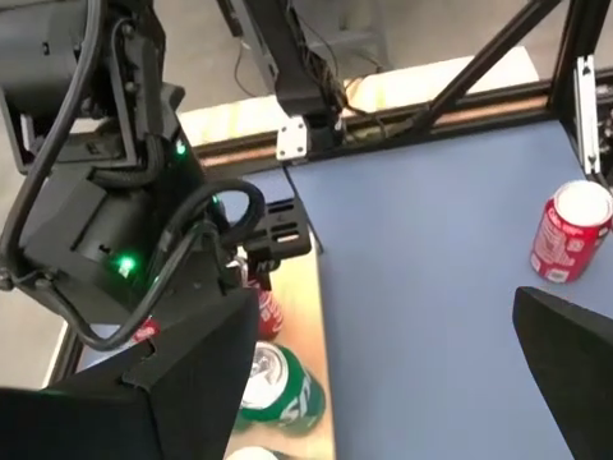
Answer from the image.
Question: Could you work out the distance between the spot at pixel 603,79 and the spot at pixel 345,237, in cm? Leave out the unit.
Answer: 46.5

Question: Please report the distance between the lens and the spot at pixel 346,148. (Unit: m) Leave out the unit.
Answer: 0.665

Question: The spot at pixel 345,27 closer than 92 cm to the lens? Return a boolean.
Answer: false

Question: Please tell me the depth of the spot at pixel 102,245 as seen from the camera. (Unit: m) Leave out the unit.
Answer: 0.211

